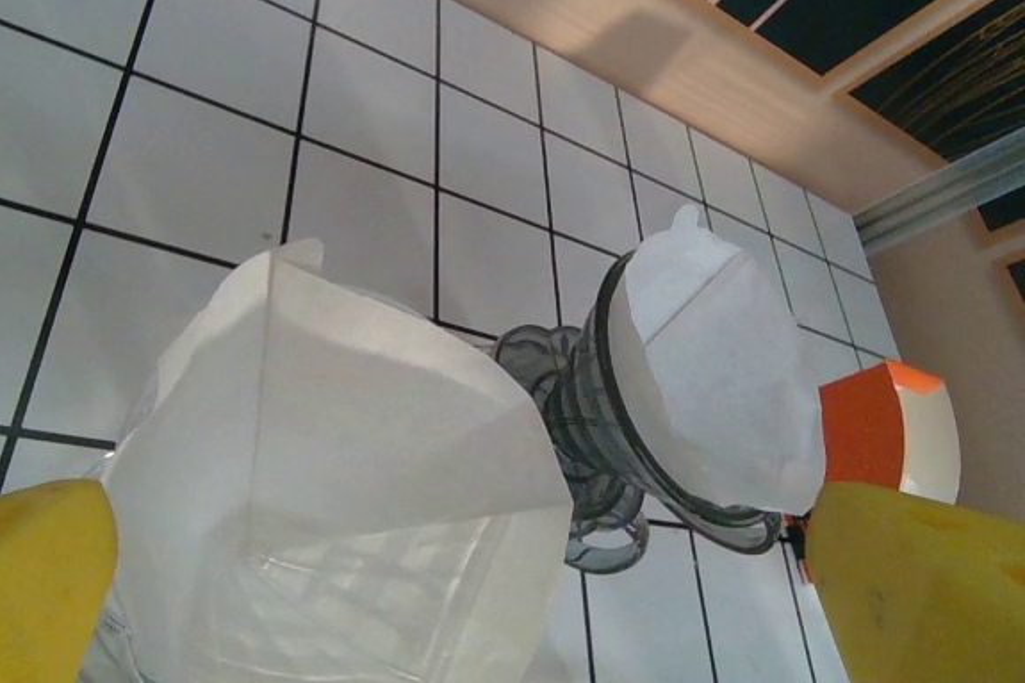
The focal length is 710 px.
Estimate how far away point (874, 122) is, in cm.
73.2
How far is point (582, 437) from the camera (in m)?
0.27
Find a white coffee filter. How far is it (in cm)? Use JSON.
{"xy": [330, 452], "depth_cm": 19.4}
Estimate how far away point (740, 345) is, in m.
0.28
